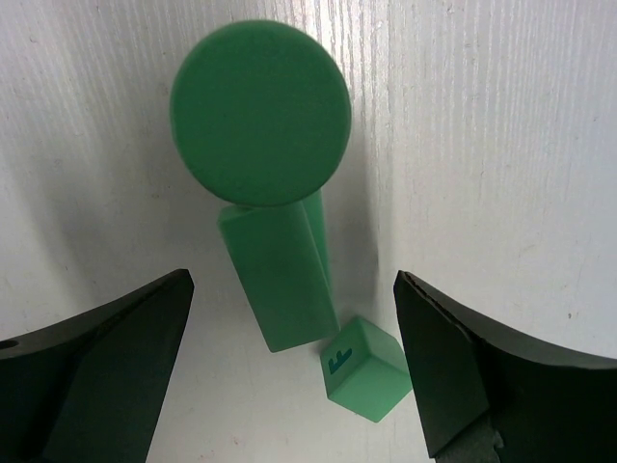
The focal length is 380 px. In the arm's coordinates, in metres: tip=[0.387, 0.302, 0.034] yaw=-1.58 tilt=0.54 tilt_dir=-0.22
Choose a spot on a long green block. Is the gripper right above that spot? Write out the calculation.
Long green block: at (281, 275)
Going straight down, the gripper lands at: (292, 279)
Gap right in the image ≈ -0.005 m
Gap up in the image ≈ 0.006 m
Image right, in the arm's axes = (cos(yaw), sin(yaw)) = (cos(-1.58), sin(-1.58)) = (-0.009, -1.000)
Image up, in the arm's axes = (-sin(yaw), cos(yaw)) = (1.000, -0.009)
Move = gap right * image right + gap up * image up = -0.005 * (-0.009, -1.000) + 0.006 * (1.000, -0.009) = (0.006, 0.005) m
New position = tip + move = (0.387, 0.302) + (0.006, 0.005) = (0.393, 0.307) m
Distance to move = sqrt(0.006^2 + 0.005^2) = 0.008 m
Lined up (within 0.02 m)? 0.008 < 0.02, so yes
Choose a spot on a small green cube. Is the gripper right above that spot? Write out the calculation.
Small green cube: at (365, 368)
Going straight down, the gripper lands at: (292, 279)
Gap right in the image ≈ 0.030 m
Gap up in the image ≈ -0.041 m
Image right, in the arm's axes = (cos(yaw), sin(yaw)) = (cos(-1.58), sin(-1.58)) = (-0.009, -1.000)
Image up, in the arm's axes = (-sin(yaw), cos(yaw)) = (1.000, -0.009)
Move = gap right * image right + gap up * image up = 0.030 * (-0.009, -1.000) + (-0.041) * (1.000, -0.009) = (-0.041, -0.030) m
New position = tip + move = (0.387, 0.302) + (-0.041, -0.030) = (0.346, 0.272) m
Distance to move = sqrt((-0.041)^2 + (-0.030)^2) = 0.051 m
Lined up (within 0.02 m)? 0.051 >= 0.02, so no
